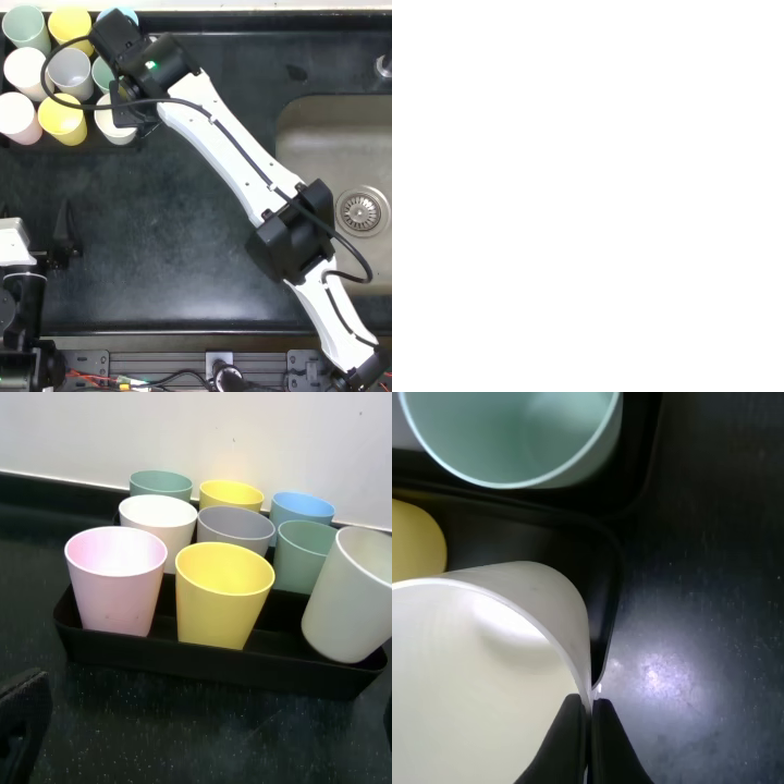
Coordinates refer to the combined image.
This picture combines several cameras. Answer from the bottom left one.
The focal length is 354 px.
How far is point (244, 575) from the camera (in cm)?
29.3
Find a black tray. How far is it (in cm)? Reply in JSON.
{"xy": [219, 669], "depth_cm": 27.4}
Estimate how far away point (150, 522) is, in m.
0.352
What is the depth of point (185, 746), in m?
0.238
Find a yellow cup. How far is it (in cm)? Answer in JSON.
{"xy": [222, 594], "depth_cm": 24.2}
